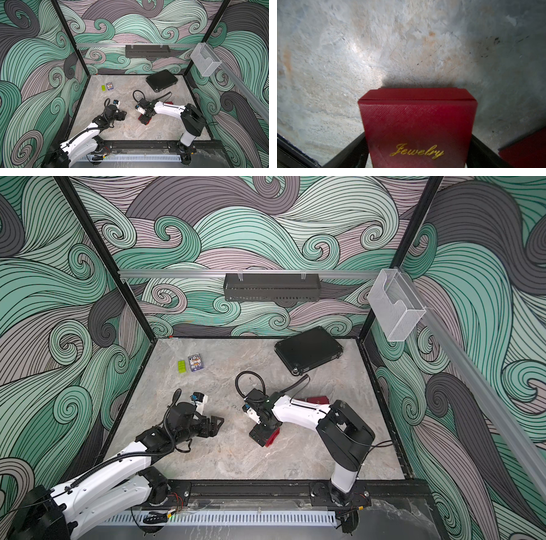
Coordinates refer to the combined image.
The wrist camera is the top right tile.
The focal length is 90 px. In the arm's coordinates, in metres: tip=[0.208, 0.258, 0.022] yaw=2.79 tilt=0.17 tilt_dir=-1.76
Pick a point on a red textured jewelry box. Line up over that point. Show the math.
Red textured jewelry box: pixel (416, 119)
Spot straight below the gripper: (414, 136)
Offset right in the image: about 0.003 m
Offset up in the image: about 0.031 m
Image right, in the arm's axes = (cos(yaw), sin(yaw)) = (cos(2.79), sin(2.79)) = (-0.939, 0.344)
Image up, in the arm's axes = (-sin(yaw), cos(yaw)) = (-0.344, -0.939)
Move = offset right * image right + offset up * image up = 0.003 * (-0.939, 0.344) + 0.031 * (-0.344, -0.939) = (-0.013, -0.028) m
Goal = tip + move = (0.208, 0.258) + (-0.013, -0.028) = (0.195, 0.230) m
Distance to move = sqrt((-0.013)^2 + (-0.028)^2) = 0.031 m
Lined up to begin with (within 0.02 m)? 0.031 >= 0.02, so no
